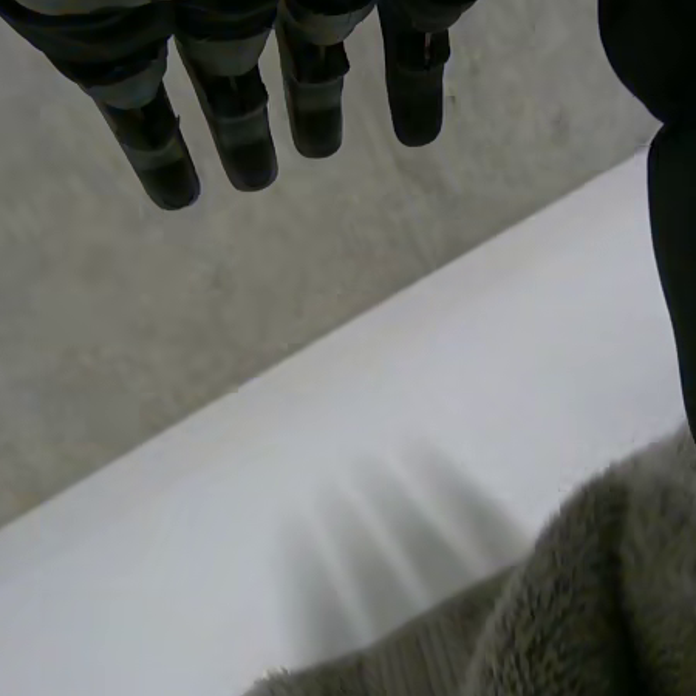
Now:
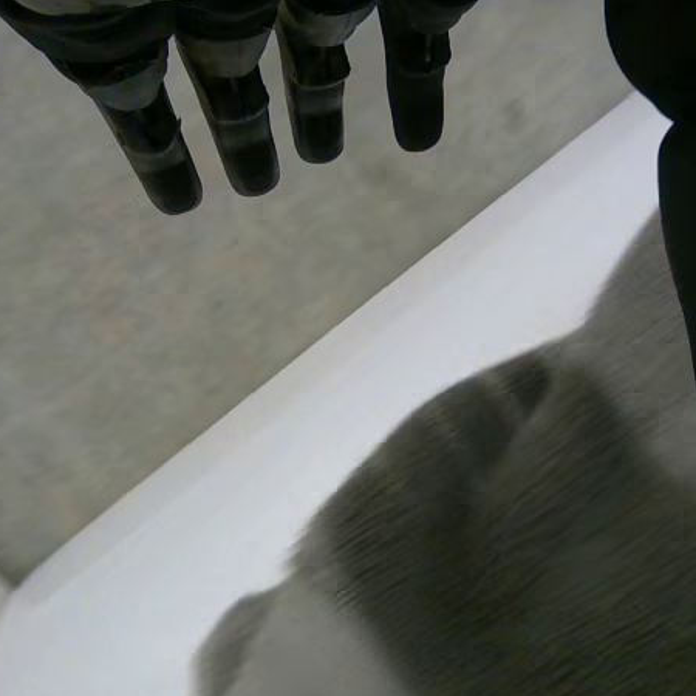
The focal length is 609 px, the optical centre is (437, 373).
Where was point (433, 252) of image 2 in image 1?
[458, 259]
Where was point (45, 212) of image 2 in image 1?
[33, 148]
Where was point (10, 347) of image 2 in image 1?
out of view
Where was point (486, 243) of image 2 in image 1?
[524, 259]
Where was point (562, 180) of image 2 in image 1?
[607, 203]
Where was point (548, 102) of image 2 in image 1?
[597, 119]
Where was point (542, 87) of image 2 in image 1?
[593, 102]
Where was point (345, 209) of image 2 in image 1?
[371, 198]
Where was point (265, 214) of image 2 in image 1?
[281, 192]
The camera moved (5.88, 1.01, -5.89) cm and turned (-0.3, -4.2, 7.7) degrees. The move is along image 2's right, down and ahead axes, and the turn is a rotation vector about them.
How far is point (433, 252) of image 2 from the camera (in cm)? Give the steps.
In image 1: (458, 259)
Lens distortion: small
Without the rotation = (458, 259) rotated by (0.3, 4.2, -7.7) degrees = (487, 250)
Shift in x = 487 - 433 = 54 px
Pixels from centre = 487 - 437 = 50 px
Depth = (focal length * move right - pixels from centre * move ahead) / shift = (609 * 5.88 - 50 * (-5.89)) / 54 = (3580.92 - (-294.5)) / 54 = 3875.42 / 54 = 71.8 cm
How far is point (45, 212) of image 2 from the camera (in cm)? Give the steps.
In image 1: (33, 148)
Lens distortion: small
Without the rotation = (33, 148) rotated by (0.3, 4.2, -7.7) degrees = (69, 206)
Shift in x = 69 - 45 = 24 px
Pixels from centre = 69 - 437 = -368 px
Depth = (focal length * move right - pixels from centre * move ahead) / shift = (609 * 5.88 - (-368) * (-5.89)) / 24 = (3580.92 - 2167.52) / 24 = 1413.4 / 24 = 58.9 cm
